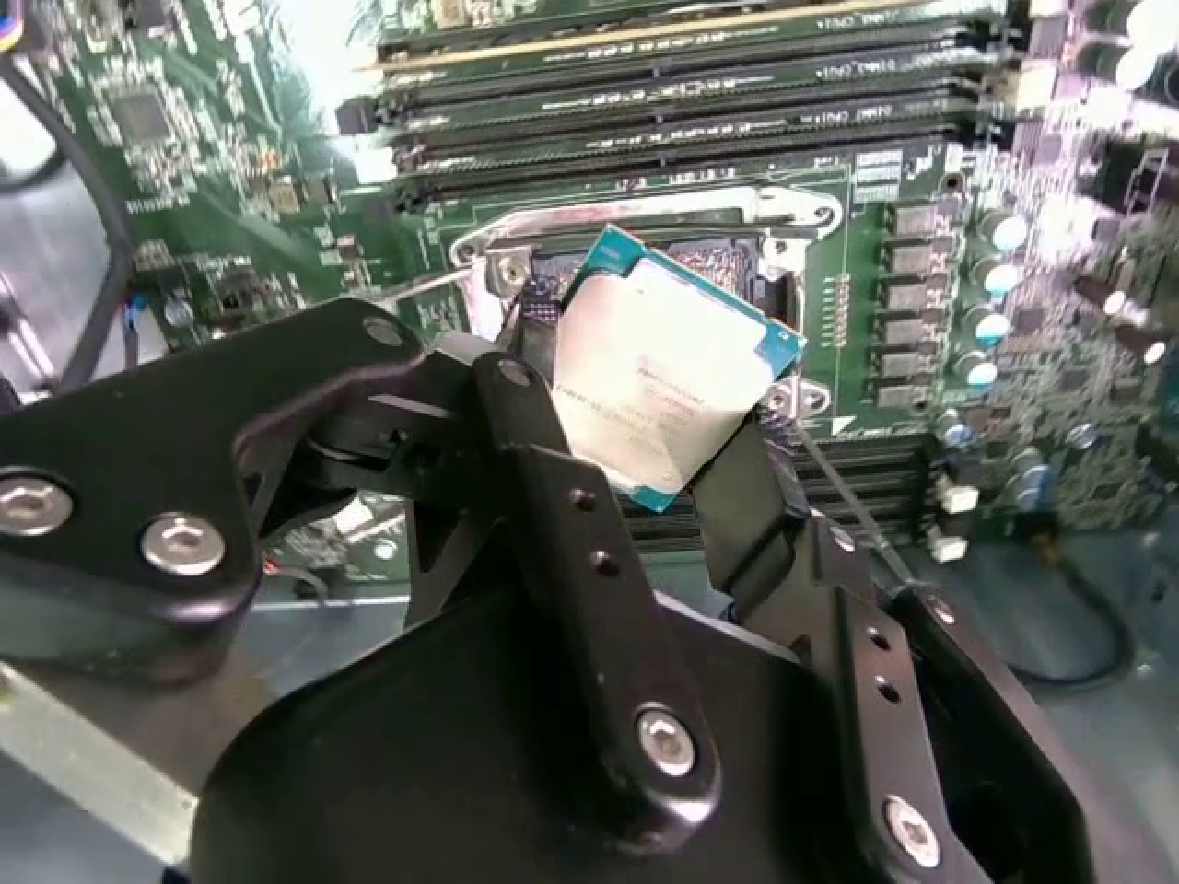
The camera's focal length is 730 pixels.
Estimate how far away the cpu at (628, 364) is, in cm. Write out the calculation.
Real span ~ 4.3 cm
Endpoints: (557, 322), (737, 429)
Span in the image = sqrt((737 - 557)**2 + (429 - 322)**2) = 209 px
Depth = focal length * real span / span in the image = 730 * 4.3 / 209 = 15.0 cm
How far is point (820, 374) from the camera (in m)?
0.214
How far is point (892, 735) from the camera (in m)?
0.077
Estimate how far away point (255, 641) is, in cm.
25.4
